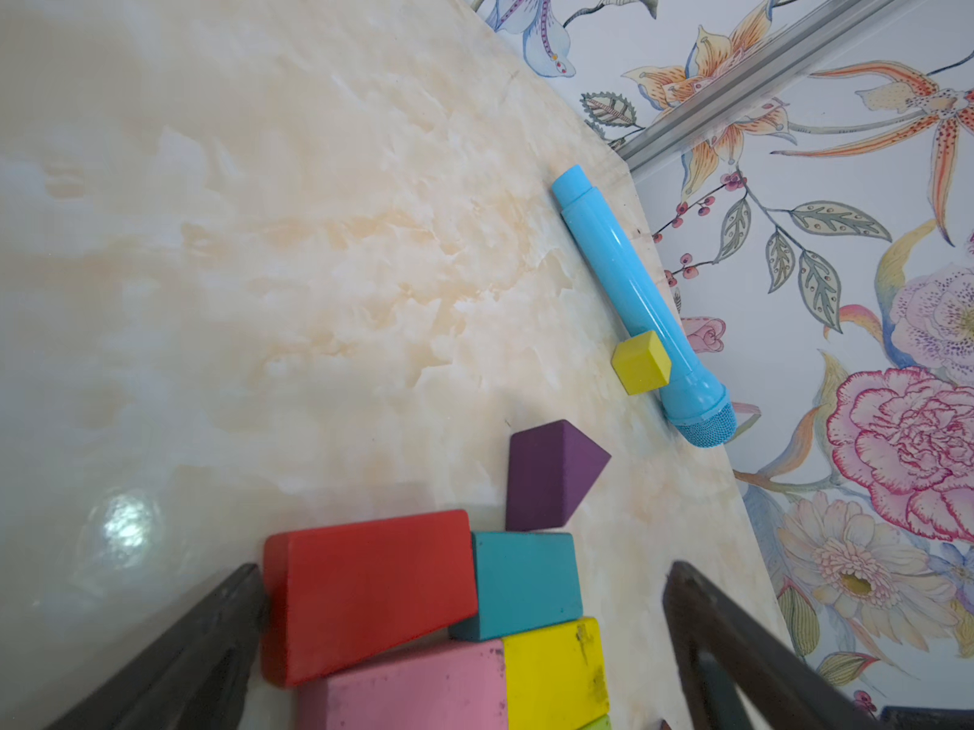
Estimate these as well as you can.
the light-blue toy microphone left/right of gripper - Right.
left/right shift for the small yellow block - 5 inches to the right.
the light-blue toy microphone depth (from camera) - 12 inches.
approach-axis distance from the gripper tips to the small yellow block - 8 inches.
